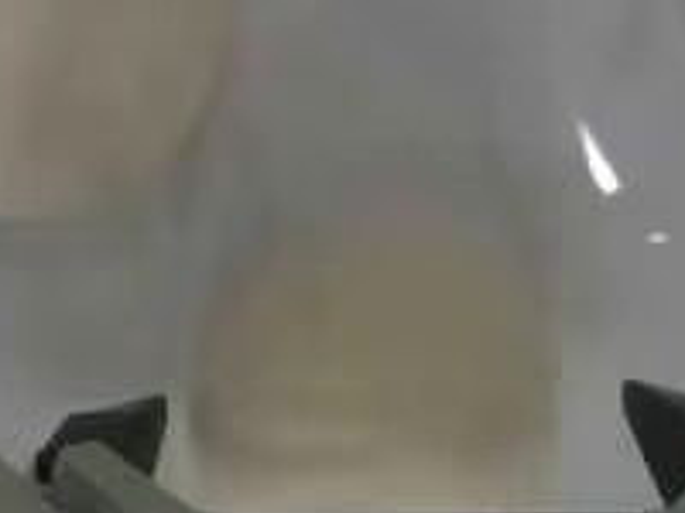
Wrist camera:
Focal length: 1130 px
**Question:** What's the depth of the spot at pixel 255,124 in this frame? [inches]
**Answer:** roughly 9.5 inches

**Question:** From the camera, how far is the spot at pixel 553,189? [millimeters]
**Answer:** roughly 256 millimeters

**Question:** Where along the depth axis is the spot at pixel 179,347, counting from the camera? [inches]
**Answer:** roughly 9.5 inches

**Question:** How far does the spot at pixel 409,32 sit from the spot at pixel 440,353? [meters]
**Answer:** roughly 0.073 meters

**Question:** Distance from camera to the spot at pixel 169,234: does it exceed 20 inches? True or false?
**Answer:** false

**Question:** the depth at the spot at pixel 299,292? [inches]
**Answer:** roughly 9.8 inches

